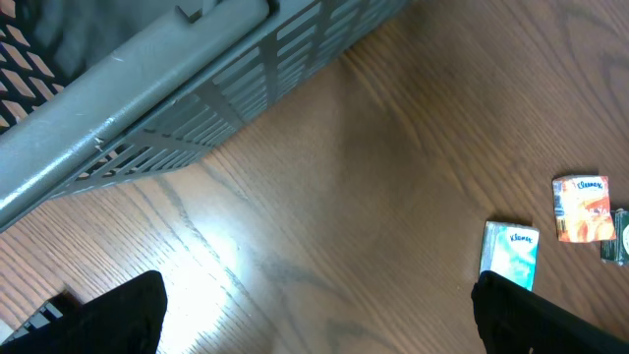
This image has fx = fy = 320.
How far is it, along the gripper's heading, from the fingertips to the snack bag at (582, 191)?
About 24.2cm

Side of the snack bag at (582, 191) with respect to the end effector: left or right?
Right

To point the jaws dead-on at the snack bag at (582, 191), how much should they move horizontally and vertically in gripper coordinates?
Right: 29.8cm, then down: 9.7cm

